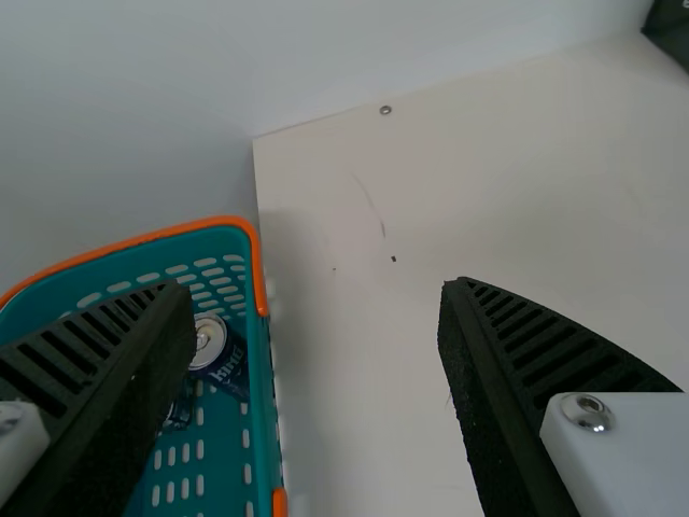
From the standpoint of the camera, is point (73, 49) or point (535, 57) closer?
point (73, 49)

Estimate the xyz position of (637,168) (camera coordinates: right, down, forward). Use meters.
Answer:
(0.281, -0.080, 0.399)

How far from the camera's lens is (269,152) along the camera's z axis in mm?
508

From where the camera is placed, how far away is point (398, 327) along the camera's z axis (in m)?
0.367

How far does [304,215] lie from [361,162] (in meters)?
0.091

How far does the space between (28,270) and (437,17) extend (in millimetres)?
578

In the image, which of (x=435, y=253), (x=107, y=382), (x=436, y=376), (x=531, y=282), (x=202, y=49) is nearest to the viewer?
(x=107, y=382)

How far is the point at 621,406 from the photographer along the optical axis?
0.067 meters

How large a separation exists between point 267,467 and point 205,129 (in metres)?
0.387

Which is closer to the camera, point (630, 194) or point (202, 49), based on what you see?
point (630, 194)

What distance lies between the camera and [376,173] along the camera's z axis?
1.504ft

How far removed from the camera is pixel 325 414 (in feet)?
1.122

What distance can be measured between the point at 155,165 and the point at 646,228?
539mm

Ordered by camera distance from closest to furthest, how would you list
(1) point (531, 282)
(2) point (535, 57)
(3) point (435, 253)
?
1. (1) point (531, 282)
2. (3) point (435, 253)
3. (2) point (535, 57)

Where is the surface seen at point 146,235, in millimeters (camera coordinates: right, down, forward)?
(-203, -17, 429)

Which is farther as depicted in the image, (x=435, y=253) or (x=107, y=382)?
(x=435, y=253)

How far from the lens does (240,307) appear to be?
51.9 centimetres

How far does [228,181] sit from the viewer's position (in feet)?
1.892

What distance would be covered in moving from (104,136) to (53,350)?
1.579ft

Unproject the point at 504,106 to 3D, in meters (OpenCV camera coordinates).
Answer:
(0.181, -0.165, 0.472)

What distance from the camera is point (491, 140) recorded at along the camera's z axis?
45.1 cm

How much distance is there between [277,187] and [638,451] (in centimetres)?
44.5

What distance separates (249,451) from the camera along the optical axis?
47.2cm
